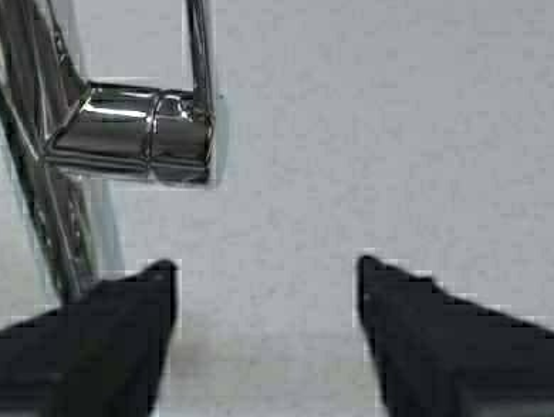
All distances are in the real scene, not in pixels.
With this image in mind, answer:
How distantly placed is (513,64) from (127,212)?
303 mm

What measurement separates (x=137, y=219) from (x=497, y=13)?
336 mm

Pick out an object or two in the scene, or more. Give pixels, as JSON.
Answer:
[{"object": "faucet lever", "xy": [193, 50]}]

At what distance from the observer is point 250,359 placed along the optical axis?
50.3 centimetres

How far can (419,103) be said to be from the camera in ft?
2.10

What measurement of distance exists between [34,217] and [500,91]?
0.38 m

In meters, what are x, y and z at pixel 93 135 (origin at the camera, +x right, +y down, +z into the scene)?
(-0.070, -0.028, 0.349)

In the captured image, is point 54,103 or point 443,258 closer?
point 54,103

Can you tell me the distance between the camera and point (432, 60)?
673 millimetres

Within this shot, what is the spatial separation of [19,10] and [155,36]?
15.43 inches

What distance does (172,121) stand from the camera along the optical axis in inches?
13.69

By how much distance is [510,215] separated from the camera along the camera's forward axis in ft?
1.86

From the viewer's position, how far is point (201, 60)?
32.7 cm

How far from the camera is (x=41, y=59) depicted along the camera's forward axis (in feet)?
1.07

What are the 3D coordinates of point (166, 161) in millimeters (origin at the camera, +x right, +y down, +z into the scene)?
(-42, -18, 350)

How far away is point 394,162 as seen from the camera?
23.71 inches

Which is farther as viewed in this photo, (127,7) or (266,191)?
(127,7)

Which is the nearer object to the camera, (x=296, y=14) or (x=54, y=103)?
(x=54, y=103)
